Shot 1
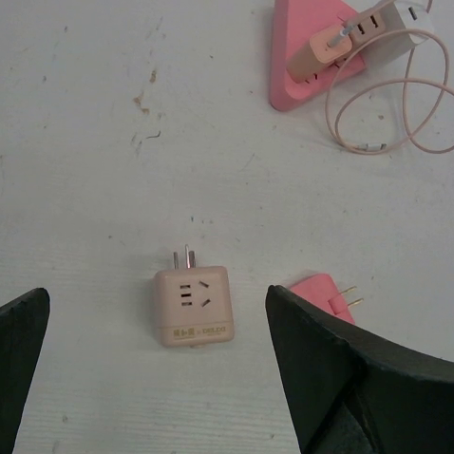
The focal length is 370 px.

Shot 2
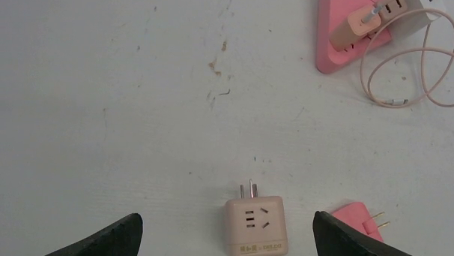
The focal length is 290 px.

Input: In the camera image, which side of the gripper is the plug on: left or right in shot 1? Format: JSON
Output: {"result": "right"}
